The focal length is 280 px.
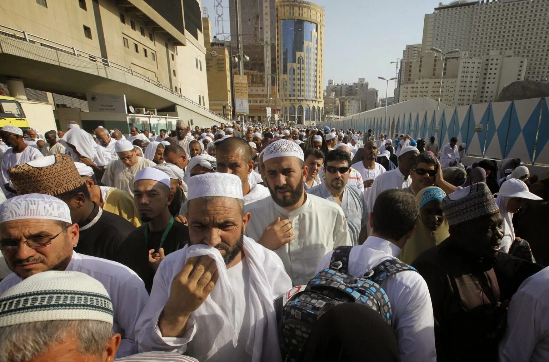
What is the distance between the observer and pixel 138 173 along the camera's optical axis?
2801 mm

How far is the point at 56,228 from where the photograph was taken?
156 cm

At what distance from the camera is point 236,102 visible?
25016 millimetres

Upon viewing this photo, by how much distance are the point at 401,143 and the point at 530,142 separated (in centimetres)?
463

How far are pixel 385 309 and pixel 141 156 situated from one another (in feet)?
21.4

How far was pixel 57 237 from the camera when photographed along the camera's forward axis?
155 centimetres

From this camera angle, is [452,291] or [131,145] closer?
[452,291]

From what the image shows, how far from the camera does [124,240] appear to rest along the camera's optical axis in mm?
2191

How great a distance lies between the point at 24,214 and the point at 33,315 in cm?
100

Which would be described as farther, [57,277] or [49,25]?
[49,25]

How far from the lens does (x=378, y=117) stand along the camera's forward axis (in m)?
30.6

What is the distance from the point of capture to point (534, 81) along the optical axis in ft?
118

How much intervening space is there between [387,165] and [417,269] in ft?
17.5

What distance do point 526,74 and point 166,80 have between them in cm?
9212

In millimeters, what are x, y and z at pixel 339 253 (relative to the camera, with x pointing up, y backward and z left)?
(-403, -1534, -362)

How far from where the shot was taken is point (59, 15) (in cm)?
1959

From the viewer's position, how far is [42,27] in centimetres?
1811

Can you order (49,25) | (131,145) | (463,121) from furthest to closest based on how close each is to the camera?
(49,25), (463,121), (131,145)

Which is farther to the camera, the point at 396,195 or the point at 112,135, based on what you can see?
the point at 112,135

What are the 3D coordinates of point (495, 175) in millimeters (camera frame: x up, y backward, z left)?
(115, -5590, -4456)

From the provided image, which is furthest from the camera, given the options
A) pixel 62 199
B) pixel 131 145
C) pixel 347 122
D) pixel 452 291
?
pixel 347 122

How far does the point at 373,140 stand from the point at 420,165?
2.01 metres

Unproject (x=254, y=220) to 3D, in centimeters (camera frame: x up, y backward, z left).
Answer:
(-33, -235, 17)
